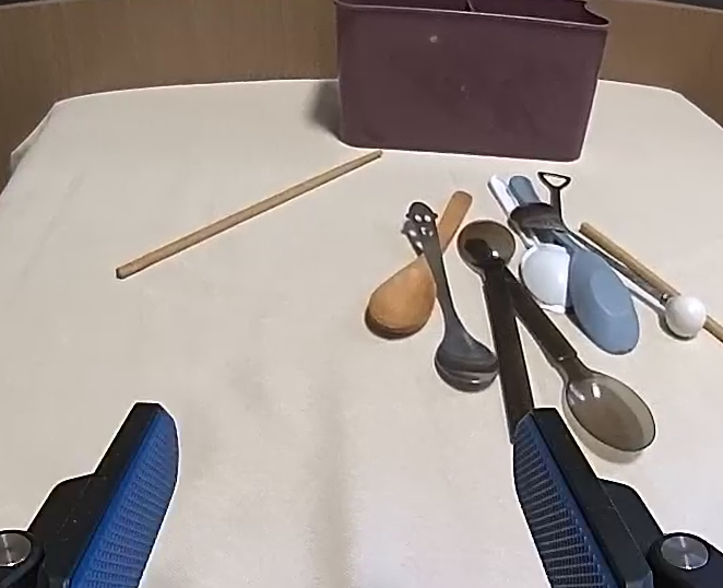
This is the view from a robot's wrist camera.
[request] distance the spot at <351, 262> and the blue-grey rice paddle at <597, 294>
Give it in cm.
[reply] 13
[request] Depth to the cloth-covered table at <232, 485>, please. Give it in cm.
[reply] 25
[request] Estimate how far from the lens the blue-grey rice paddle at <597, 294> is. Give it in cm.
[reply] 32
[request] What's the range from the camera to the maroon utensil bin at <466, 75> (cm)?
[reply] 43
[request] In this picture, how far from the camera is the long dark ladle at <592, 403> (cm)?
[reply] 28
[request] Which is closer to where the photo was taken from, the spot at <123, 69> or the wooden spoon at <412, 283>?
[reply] wooden spoon at <412, 283>
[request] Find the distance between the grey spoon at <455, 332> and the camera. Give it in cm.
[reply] 32
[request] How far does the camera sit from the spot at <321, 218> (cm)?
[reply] 40
